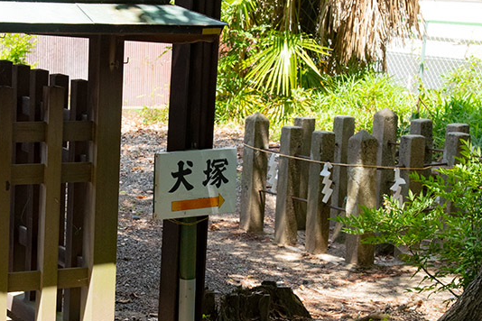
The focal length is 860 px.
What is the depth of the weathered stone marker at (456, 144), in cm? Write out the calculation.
Opposite edges: (455, 122), (451, 166)
Physical size across the view ≈ 36.7 cm
Size in the image = √((455 − 451)² + (166 − 122)²) = 44 px
Distance from the camera = focal length × physical size / size in the image = 860 × 36.7 / 44 = 717.3 cm
